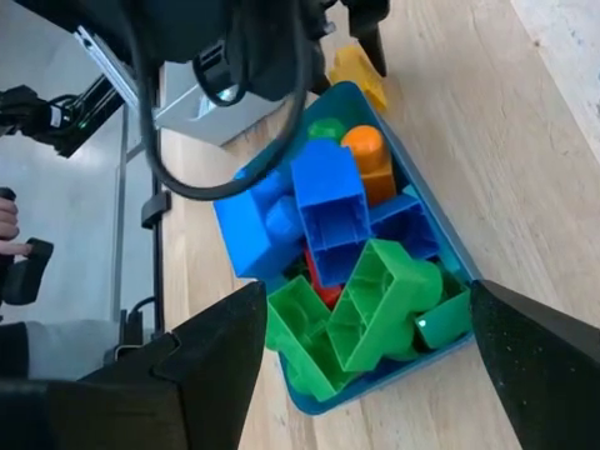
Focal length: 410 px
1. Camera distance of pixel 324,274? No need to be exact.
Approximately 9 inches.
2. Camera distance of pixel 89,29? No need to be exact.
Approximately 21 inches.
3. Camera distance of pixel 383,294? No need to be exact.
Approximately 8 inches.
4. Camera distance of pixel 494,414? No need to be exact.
Approximately 9 inches.
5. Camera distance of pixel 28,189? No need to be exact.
Approximately 139 inches.
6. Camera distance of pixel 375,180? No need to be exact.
Approximately 10 inches.
